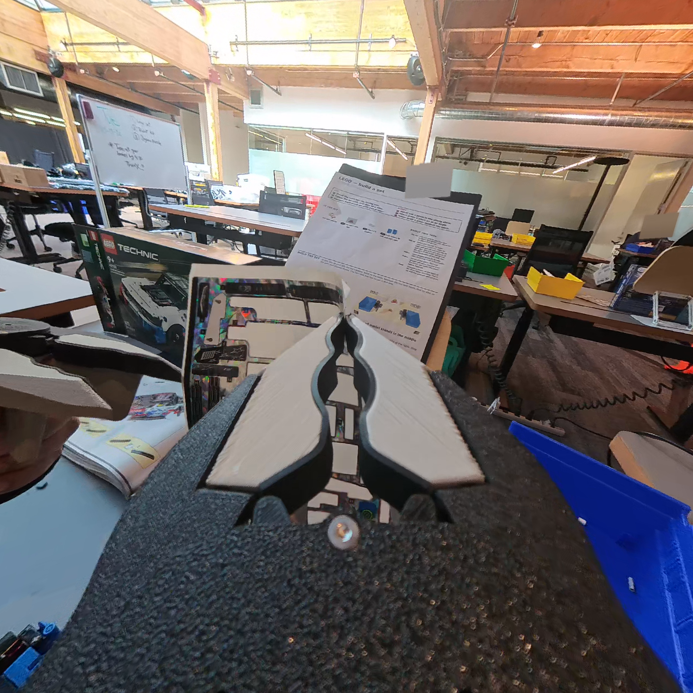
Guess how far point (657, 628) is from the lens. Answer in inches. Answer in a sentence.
From the lens, point (657, 628) is about 12.1 in away.
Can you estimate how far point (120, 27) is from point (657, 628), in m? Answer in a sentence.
The straight-line distance between point (657, 628) and point (120, 27) is 7.607 m.
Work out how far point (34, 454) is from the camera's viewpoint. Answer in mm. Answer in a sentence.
Point (34, 454) lies at roughly 167 mm from the camera.
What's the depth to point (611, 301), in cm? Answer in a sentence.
The depth of point (611, 301) is 151.3 cm.
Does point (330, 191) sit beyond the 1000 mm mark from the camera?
no
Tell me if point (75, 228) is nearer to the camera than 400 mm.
no
